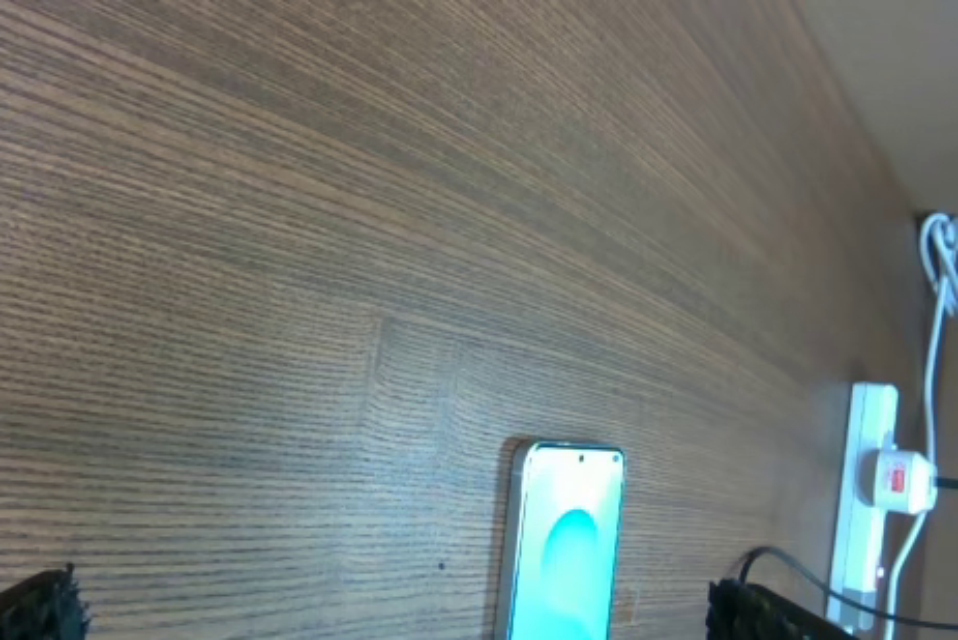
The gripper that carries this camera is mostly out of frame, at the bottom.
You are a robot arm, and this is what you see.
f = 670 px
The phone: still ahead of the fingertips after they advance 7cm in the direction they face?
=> Yes
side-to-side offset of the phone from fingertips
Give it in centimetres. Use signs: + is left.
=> -6.4
